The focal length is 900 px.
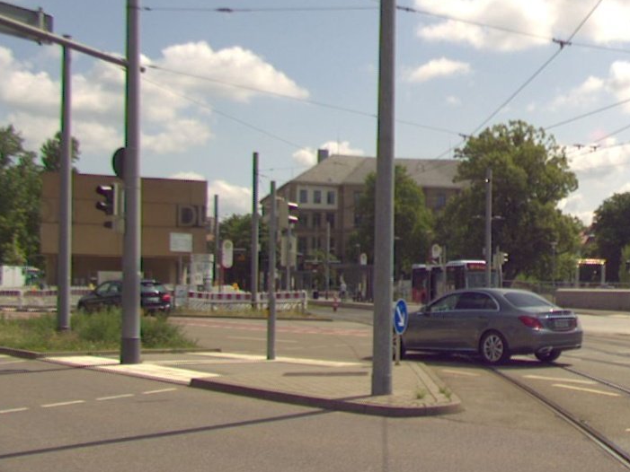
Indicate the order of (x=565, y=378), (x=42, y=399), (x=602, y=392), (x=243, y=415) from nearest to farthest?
(x=243, y=415)
(x=602, y=392)
(x=42, y=399)
(x=565, y=378)

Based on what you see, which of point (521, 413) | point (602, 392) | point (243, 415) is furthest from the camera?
point (602, 392)

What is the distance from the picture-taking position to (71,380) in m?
15.3

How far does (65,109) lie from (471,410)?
15845mm

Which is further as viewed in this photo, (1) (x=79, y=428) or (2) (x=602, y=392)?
(2) (x=602, y=392)

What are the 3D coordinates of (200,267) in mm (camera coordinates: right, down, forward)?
(-5618, 1638, 48994)

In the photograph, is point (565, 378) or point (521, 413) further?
point (565, 378)

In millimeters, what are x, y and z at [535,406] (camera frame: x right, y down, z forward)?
(2686, 2039, 10704)

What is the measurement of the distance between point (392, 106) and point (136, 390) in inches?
220

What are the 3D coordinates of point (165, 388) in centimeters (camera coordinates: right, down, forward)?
(-205, 215, 1358)

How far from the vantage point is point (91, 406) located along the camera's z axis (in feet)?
39.3

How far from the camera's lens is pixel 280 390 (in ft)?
38.9

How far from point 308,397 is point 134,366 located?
6438 mm

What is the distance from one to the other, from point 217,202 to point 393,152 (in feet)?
170

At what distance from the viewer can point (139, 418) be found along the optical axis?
10.8 metres

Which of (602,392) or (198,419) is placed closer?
(198,419)

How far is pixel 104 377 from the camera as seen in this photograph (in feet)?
51.3

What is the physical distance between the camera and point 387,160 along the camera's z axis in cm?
1108

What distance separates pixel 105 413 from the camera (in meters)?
11.6

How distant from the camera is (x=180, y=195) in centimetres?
5827

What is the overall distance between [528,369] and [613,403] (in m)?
4.84

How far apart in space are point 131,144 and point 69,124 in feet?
22.3

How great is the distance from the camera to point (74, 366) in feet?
56.9
